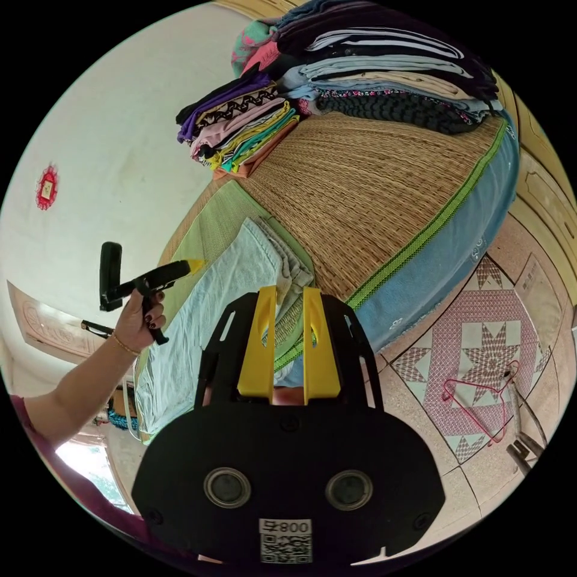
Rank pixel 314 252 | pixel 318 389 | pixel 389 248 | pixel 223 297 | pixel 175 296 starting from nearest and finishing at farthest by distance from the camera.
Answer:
pixel 318 389 < pixel 389 248 < pixel 314 252 < pixel 223 297 < pixel 175 296

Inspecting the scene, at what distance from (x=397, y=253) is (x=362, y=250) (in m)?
0.051

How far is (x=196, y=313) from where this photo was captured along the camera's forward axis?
0.491 meters

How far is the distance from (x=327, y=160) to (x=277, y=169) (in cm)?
20.7

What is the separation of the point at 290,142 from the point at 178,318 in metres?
0.812

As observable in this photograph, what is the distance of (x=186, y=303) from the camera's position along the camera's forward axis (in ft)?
1.831

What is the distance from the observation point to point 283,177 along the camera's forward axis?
1.440 ft

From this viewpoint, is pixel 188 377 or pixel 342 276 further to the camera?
pixel 188 377

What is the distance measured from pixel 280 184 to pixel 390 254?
15.43 inches

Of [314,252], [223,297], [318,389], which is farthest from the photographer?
[223,297]

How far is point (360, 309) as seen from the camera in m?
0.224

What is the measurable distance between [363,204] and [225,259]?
39.4 centimetres

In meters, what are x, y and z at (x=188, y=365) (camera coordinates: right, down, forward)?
(-0.317, 0.213, 0.439)

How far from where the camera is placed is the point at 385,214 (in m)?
0.221

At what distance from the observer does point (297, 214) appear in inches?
13.70

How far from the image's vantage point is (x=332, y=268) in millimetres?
255

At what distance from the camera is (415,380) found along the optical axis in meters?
0.645

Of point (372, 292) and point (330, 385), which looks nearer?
point (330, 385)

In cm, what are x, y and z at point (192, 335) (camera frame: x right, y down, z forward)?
(-30.9, 12.3, 46.8)

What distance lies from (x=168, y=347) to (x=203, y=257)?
385 mm

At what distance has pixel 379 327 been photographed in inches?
9.76

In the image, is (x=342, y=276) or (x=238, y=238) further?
(x=238, y=238)

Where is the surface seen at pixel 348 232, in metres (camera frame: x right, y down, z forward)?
(0.091, -0.102, 0.256)
